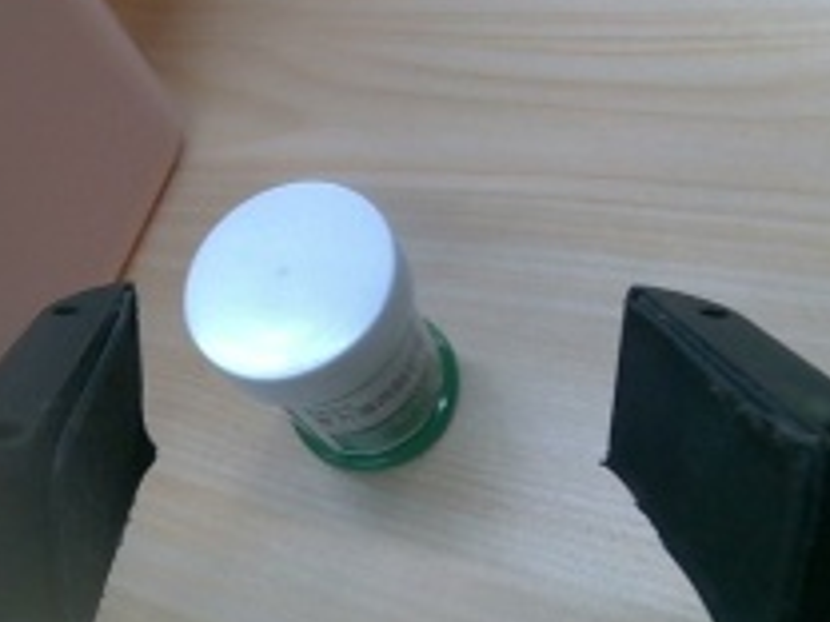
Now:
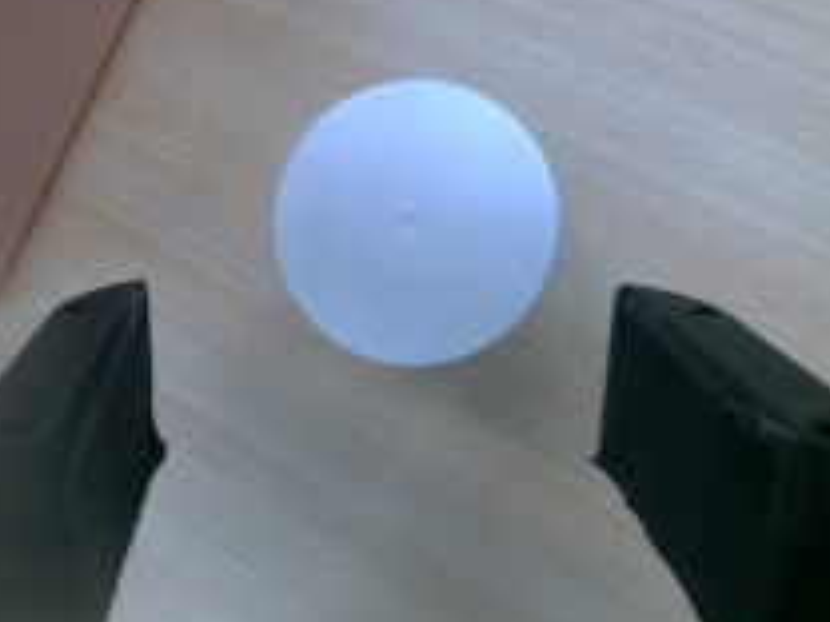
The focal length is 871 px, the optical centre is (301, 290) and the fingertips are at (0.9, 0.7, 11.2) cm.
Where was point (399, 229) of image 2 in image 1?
[278, 280]
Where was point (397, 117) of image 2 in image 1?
[272, 212]
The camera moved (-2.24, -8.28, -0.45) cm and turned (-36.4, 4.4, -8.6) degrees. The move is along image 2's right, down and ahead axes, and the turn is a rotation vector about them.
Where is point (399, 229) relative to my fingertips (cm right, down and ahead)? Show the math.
Match in image 1: (278, 280)
Lens distortion: small
With the camera's turn undone = (278, 280) rotated by (36.4, -4.4, 8.6) degrees = (247, -378)
Disparity in y = -378 − 229 = -607 px
Pixels from centre = -378 − 290 = -668 px
Depth = (focal length × move down − pixels from centre × move ahead) ÷ disparity = (871 × (-8.28) − (-668) × (-0.45)) ÷ (-607) = (-7211.88 − 300.6) ÷ (-607) = -7512.48 ÷ (-607) = 12.4 cm
Right of the camera = (x − centre x) × depth ÷ focal length = (399 − 301) × 12.4 ÷ 871 = 1.4 cm
Down from the camera = (y − centre y) × depth ÷ focal length = (229 − 290) × 12.4 ÷ 871 = -0.9 cm
Offset = (right, down, depth) − fingertips = (1.4, -0.9, 12.4) − (0.9, 0.7, 11.2) = (0.5, -1.6, 1.2) cm
Would closing now pinch that exact spot? no
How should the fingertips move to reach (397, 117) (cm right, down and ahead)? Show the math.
Match in image 1: (272, 212)
Lens distortion: small
With the camera's turn undone = (272, 212) rotated by (36.4, -4.4, 8.6) degrees = (250, -493)
Disparity in y = -493 − 117 = -610 px
Pixels from centre = -493 − 290 = -783 px
Depth = (focal length × move down − pixels from centre × move ahead) ÷ disparity = (871 × (-8.28) − (-783) × (-0.45)) ÷ (-610) = (-7211.88 − 352.35) ÷ (-610) = -7564.23 ÷ (-610) = 12.4 cm
Right of the camera = (x − centre x) × depth ÷ focal length = (397 − 301) × 12.4 ÷ 871 = 1.4 cm
Down from the camera = (y − centre y) × depth ÷ focal length = (117 − 290) × 12.4 ÷ 871 = -2.5 cm
Offset = (right, down, depth) − fingertips = (1.4, -2.5, 12.4) − (0.9, 0.7, 11.2) = (0.5, -3.2, 1.2) cm
Would closing now pinch that exact spot? no
